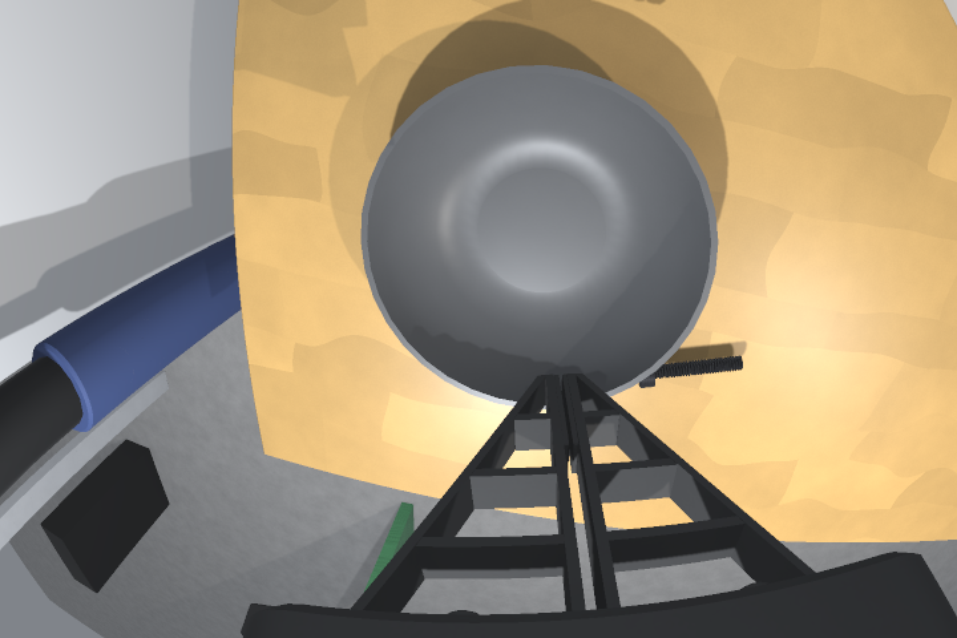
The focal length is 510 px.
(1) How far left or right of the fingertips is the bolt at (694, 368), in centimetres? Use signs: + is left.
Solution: -8.1
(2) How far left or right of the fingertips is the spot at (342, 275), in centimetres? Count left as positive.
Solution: 10.0
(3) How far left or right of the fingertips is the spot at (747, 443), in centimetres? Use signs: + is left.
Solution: -12.7
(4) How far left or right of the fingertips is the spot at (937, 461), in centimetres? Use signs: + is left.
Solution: -28.5
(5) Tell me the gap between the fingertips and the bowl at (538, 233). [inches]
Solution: 5.0
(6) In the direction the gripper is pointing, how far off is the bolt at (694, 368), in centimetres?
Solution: 10.5
